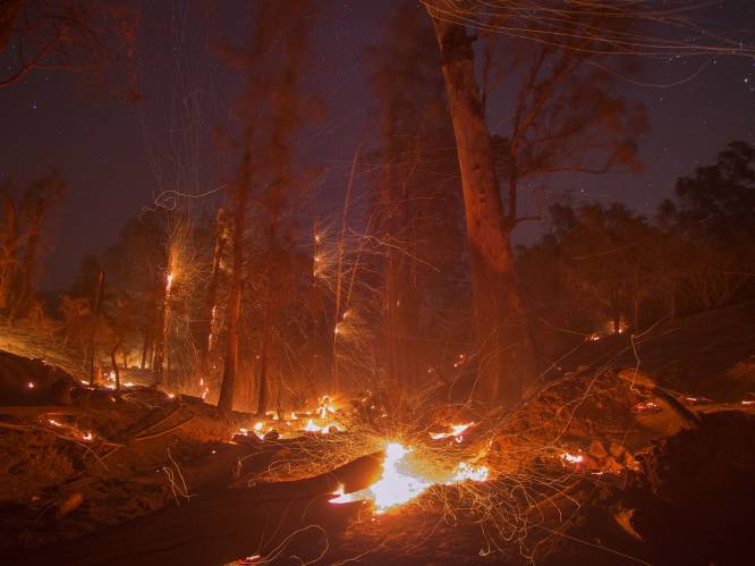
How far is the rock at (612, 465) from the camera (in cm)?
562.9
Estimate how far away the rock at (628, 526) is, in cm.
427.3
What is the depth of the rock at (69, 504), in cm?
605.1
